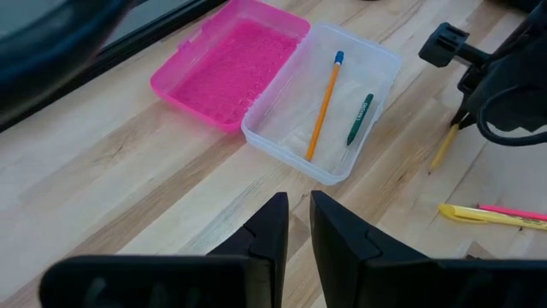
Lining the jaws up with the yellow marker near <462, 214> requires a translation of 197 millimetres to the right and 108 millimetres down.
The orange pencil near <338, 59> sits 343 millimetres from the gripper's fingertips.
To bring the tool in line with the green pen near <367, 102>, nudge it right.
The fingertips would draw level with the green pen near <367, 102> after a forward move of 276 millimetres.
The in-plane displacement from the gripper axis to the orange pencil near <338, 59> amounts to 81 millimetres to the right and 51 millimetres up.
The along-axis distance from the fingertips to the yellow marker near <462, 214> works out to 168 millimetres.
